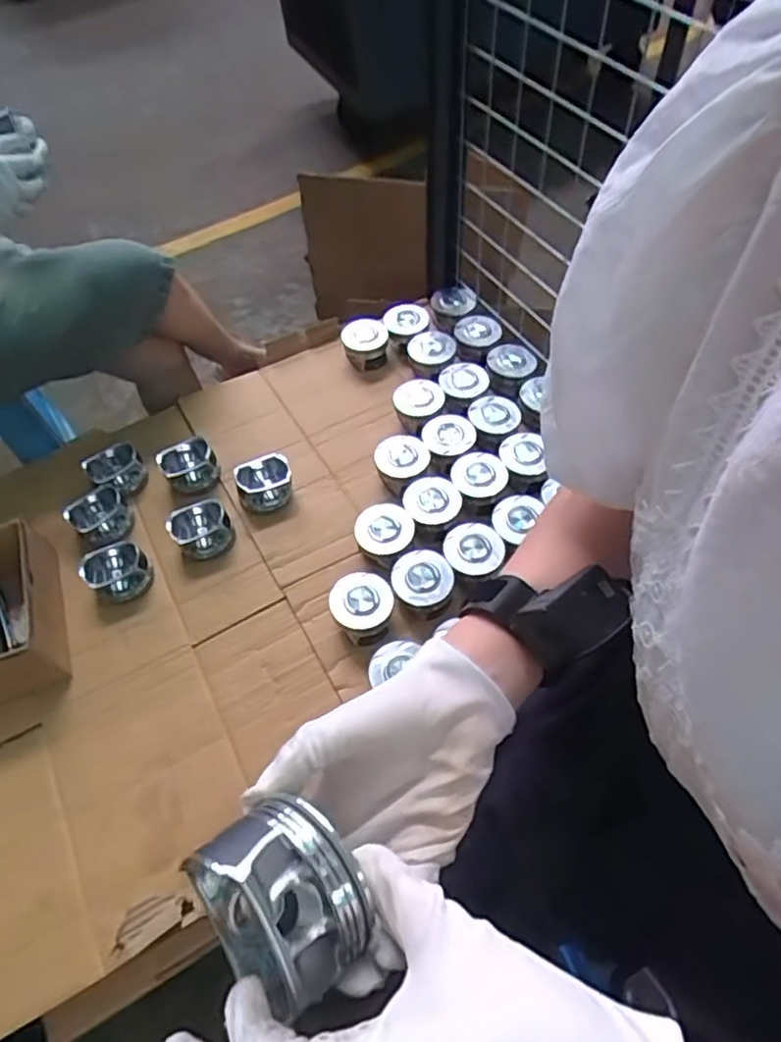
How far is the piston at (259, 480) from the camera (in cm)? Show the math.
Edges: (264, 455), (264, 515)
Actual size ≈ 8.6 cm
Size in pixels = 515 − 455 = 60 px
Focal length ≈ 640 px
Distance from the camera = focal length × actual size ÷ size in pixels = 640 × 8.6 ÷ 60 = 91.7 cm
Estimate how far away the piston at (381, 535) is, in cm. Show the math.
Edges: (360, 552), (404, 509)
Actual size ≈ 8.1 cm
Size in pixels = √((404 − 360)² + (552 − 509)²) = 62 px
Distance from the camera = focal length × actual size ÷ size in pixels = 640 × 8.1 ÷ 62 = 83.6 cm
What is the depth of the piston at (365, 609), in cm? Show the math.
Edges: (361, 572), (361, 646)
Actual size ≈ 9.1 cm
Size in pixels = 646 − 572 = 74 px
Distance from the camera = focal length × actual size ÷ size in pixels = 640 × 9.1 ÷ 74 = 78.7 cm
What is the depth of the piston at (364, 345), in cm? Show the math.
Edges: (364, 317), (364, 372)
Actual size ≈ 9.1 cm
Size in pixels = 372 − 317 = 55 px
Distance from the camera = focal length × actual size ÷ size in pixels = 640 × 9.1 ÷ 55 = 105.9 cm
